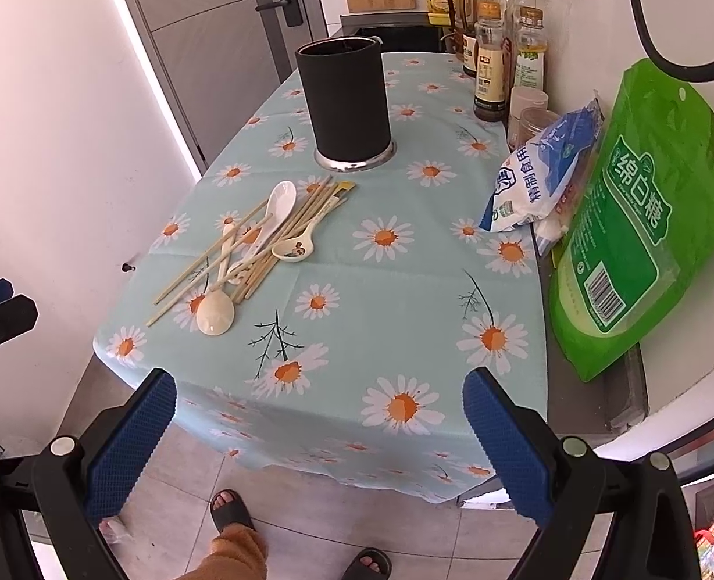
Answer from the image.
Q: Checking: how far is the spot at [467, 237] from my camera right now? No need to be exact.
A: 37 centimetres
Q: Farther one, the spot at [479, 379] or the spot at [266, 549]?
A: the spot at [266, 549]
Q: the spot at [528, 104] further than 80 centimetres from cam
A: no
